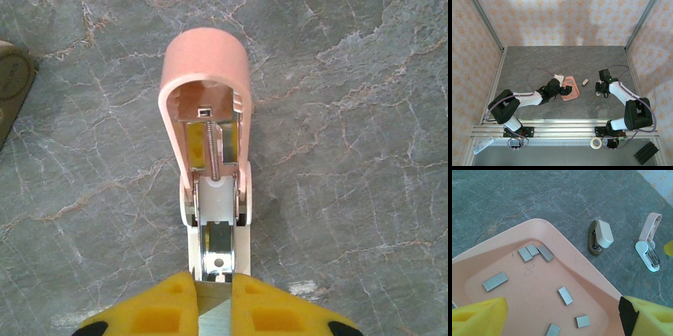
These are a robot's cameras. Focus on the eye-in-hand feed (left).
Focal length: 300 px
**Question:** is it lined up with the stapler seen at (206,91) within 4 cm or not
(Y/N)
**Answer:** N

